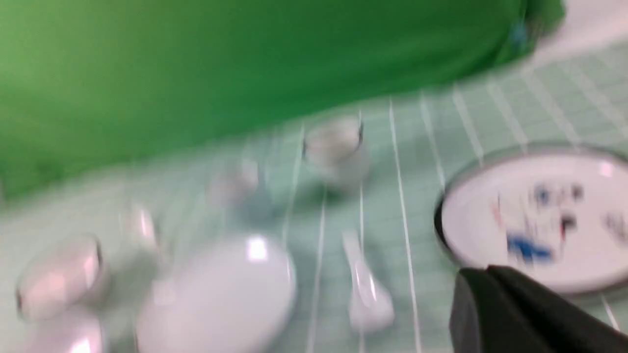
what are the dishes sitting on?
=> a pale green cloth with white stripes
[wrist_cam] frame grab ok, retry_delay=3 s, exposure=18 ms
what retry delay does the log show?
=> the log shows a retry delay of 3 s.
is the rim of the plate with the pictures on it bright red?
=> no, it's dark, almost black
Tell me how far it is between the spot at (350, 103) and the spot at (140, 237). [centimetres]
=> 37.0 cm
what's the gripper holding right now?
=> nothing that i can see
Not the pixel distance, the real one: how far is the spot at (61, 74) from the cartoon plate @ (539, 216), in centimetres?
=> 73.4 cm
